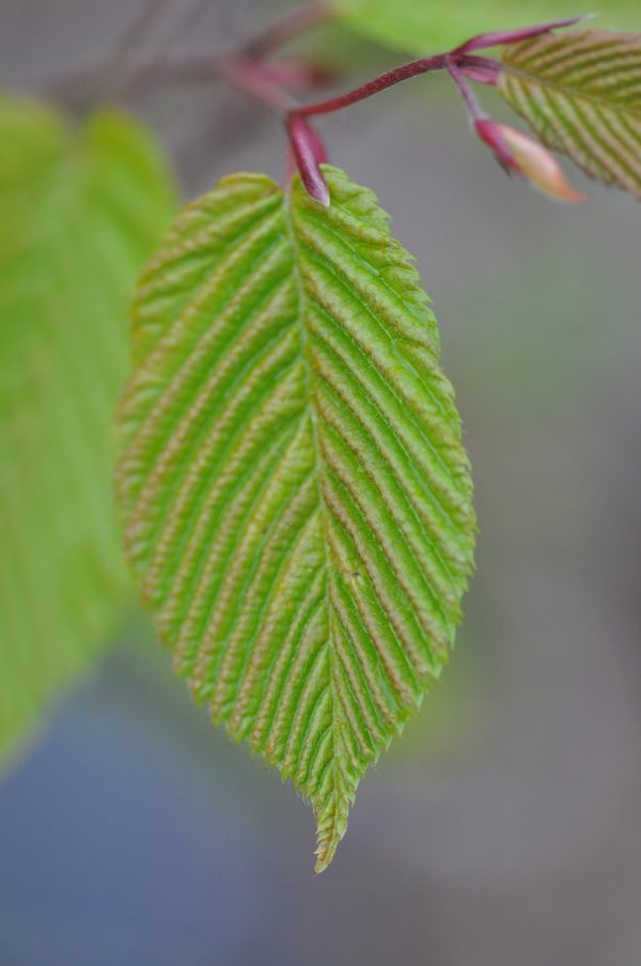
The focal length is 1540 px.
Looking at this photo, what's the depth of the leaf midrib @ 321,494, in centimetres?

around 12.9 cm

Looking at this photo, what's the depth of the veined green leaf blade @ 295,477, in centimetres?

around 13.0 cm

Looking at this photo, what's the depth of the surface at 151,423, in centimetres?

around 13.8 cm

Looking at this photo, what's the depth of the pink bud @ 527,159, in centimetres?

around 12.5 cm

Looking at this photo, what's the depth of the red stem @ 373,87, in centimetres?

around 11.5 cm

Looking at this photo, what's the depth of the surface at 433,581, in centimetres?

around 12.4 cm

